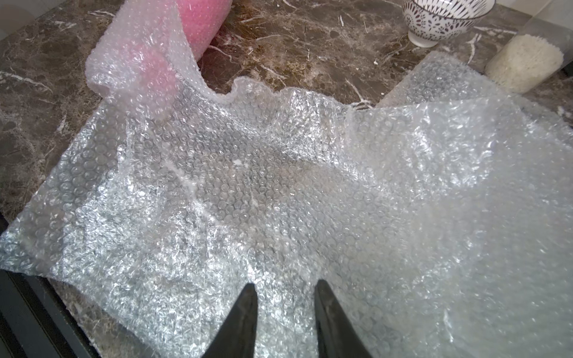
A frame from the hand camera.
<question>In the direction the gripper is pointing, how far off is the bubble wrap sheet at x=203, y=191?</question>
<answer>~14.4cm</answer>
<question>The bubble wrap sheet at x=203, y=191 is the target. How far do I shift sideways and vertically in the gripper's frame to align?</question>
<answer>left 9.9cm / down 3.3cm</answer>
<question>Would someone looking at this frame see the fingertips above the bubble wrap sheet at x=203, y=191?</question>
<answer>no</answer>
